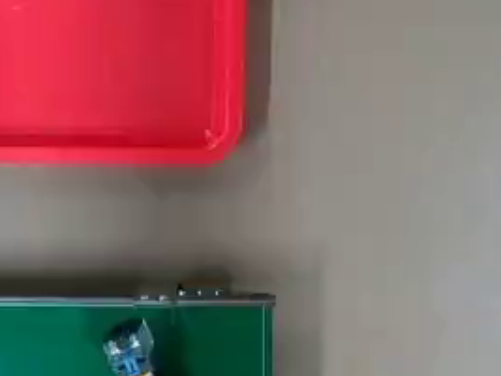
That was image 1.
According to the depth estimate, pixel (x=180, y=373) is 23.0 inches from the camera.
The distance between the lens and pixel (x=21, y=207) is 25.0 inches.
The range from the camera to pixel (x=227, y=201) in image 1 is 25.2 inches.
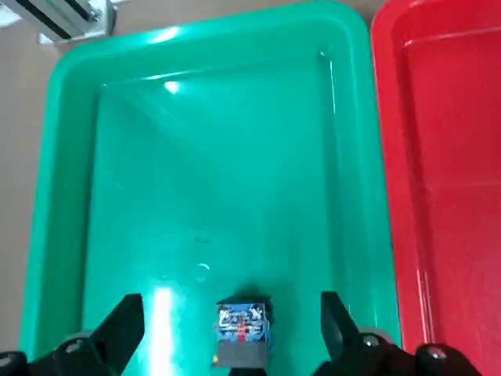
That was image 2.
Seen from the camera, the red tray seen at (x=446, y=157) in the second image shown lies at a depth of 8.2 inches.
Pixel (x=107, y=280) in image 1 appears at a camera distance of 25.4 inches.
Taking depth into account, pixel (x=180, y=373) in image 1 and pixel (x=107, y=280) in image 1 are 4.5 inches apart.
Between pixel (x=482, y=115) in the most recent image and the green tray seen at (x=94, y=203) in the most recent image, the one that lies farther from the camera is the green tray seen at (x=94, y=203) in the most recent image.
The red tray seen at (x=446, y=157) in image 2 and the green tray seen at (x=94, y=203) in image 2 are 11.0 inches apart.
